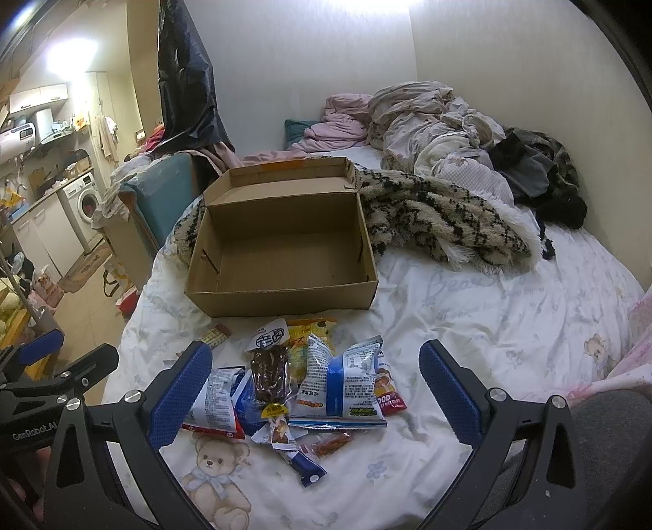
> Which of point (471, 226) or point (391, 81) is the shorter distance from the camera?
Point (471, 226)
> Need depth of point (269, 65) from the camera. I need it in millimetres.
1257 millimeters
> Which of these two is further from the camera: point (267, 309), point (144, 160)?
Point (144, 160)
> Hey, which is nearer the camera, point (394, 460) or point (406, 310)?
Point (394, 460)
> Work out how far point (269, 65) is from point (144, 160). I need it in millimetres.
1088 millimeters
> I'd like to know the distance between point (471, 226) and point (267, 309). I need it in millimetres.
398 millimeters
